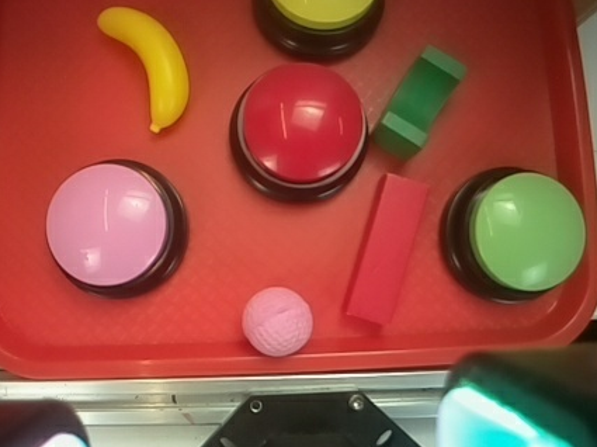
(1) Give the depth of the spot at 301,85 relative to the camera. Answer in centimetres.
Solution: 27.6 cm
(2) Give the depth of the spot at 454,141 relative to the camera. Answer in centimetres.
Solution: 31.2 cm
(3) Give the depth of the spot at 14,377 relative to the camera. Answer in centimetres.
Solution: 26.4 cm
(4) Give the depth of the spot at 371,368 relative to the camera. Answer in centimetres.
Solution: 28.2 cm
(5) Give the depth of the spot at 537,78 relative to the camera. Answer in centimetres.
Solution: 32.4 cm
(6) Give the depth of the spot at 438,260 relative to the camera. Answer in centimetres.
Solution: 29.9 cm
